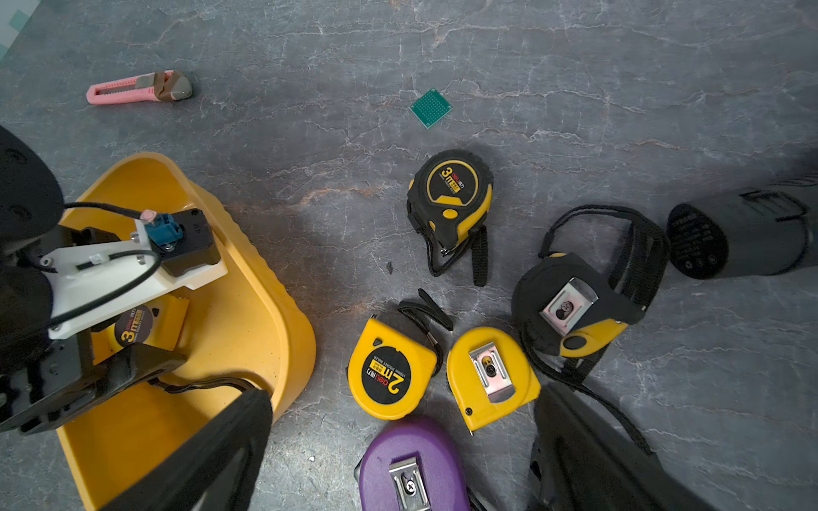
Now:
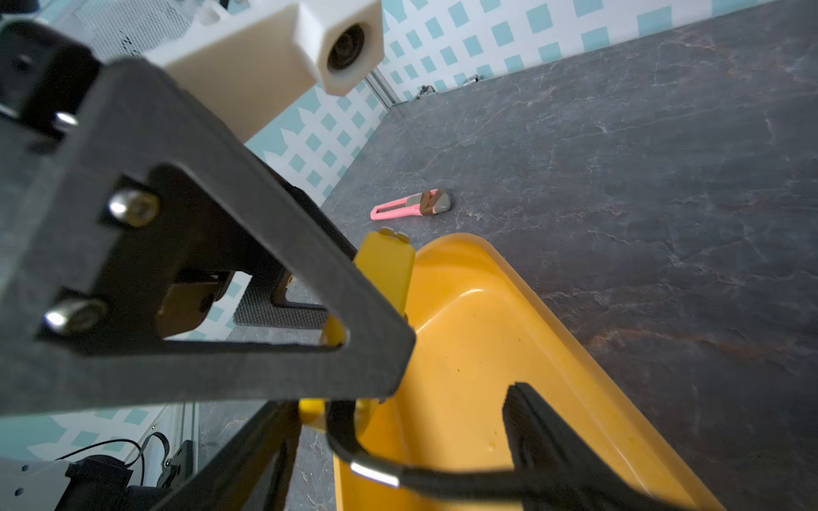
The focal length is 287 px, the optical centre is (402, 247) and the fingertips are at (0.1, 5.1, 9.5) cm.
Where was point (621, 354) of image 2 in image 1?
[315, 206]
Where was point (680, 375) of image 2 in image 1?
[341, 211]
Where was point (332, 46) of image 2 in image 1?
out of view
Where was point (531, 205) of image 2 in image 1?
[267, 96]
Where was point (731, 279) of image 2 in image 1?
[369, 151]
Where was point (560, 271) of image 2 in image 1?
[285, 154]
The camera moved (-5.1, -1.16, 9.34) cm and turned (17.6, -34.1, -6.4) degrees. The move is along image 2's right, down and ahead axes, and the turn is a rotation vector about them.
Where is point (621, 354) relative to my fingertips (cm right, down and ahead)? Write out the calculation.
Match in image 1: (315, 206)
Lens distortion: small
With the camera's turn undone = (315, 206) rotated by (-17.6, 34.1, 6.4) degrees = (492, 298)
Shift in x = 492 - 621 = -129 px
Pixels from centre = 492 - 402 = 90 px
Depth = (focal length · move right - pixels from centre · move ahead) / shift = (287 · (-5.1) - 90 · 9.34) / (-129) = (-1463.7 - 840.6) / (-129) = -2304.3 / (-129) = 17.9 cm
Right of the camera ≈ 13.8 cm
Down from the camera ≈ 6.2 cm
Offset = (right, down, depth) - fingertips = (13.8, 6.2, 17.9) - (0.1, 5.1, 9.5) = (13.7, 1.1, 8.4) cm
Between the fingers? no
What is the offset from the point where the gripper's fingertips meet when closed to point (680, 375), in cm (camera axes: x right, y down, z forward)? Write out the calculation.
Match in image 1: (341, 211)
Lens distortion: small
With the camera's turn undone = (341, 211) rotated by (-17.6, 34.1, 6.4) degrees = (519, 306)
Shift in x = 519 - 680 = -161 px
Pixels from centre = 519 - 402 = 117 px
Depth = (focal length · move right - pixels from centre · move ahead) / shift = (287 · (-5.1) - 117 · 9.34) / (-161) = (-1463.7 - 1092.78) / (-161) = -2556.48 / (-161) = 15.9 cm
Right of the camera ≈ 15.5 cm
Down from the camera ≈ 6.6 cm
Offset = (right, down, depth) - fingertips = (15.5, 6.6, 15.9) - (0.1, 5.1, 9.5) = (15.4, 1.5, 6.4) cm
Between the fingers? no
